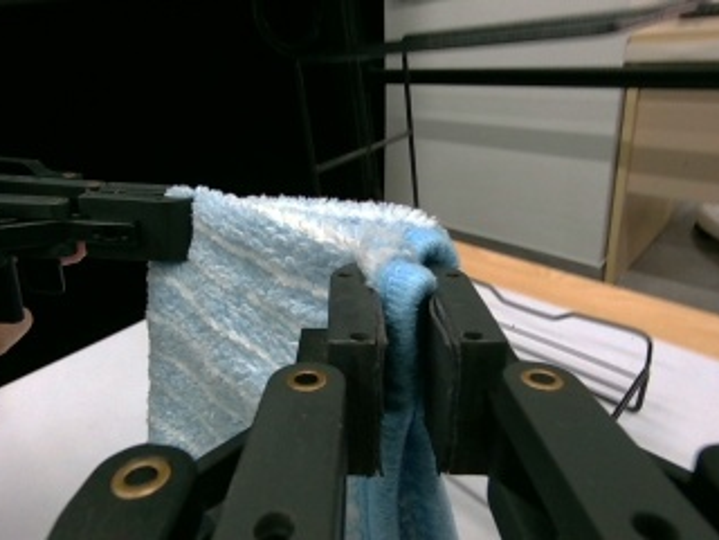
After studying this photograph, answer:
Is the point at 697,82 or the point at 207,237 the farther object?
the point at 697,82

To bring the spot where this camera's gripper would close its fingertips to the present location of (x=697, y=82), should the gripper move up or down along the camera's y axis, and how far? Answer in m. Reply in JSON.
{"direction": "up", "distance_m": 0.350}

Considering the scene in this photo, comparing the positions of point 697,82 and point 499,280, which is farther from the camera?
point 697,82

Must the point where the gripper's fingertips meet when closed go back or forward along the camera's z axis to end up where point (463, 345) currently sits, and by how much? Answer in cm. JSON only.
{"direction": "back", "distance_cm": 3.7}

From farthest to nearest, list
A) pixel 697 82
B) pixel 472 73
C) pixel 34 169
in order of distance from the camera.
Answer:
1. pixel 472 73
2. pixel 697 82
3. pixel 34 169

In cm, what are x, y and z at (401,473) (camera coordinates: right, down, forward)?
(0.8, 3.9, 9.4)

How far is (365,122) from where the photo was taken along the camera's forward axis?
5.045 ft

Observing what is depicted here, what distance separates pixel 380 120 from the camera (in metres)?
1.574

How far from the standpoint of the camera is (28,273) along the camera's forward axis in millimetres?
205

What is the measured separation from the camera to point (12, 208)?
6.44 inches

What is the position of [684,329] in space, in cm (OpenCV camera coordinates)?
(30.4, 5.6, 46.0)

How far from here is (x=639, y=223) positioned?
158.6 cm

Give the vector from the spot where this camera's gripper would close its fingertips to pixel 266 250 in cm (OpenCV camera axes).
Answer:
(-3.5, -1.2, 3.3)

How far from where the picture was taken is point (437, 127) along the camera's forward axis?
1722 millimetres

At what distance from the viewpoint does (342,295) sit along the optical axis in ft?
0.306

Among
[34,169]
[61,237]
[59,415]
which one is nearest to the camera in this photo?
[61,237]

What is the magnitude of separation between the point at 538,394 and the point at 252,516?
4.0 centimetres

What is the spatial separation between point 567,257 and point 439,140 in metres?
0.590

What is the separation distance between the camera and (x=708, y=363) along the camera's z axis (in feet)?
1.289

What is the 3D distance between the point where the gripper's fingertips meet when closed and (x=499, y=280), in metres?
0.487

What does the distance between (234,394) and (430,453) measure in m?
0.074

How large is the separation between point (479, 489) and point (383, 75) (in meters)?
1.344

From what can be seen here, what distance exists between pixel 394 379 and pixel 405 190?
184.8 cm

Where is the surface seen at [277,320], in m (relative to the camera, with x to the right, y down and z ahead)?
(-0.023, 0.014, 0.138)

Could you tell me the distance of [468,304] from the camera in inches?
3.53

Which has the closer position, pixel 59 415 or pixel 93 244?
pixel 93 244
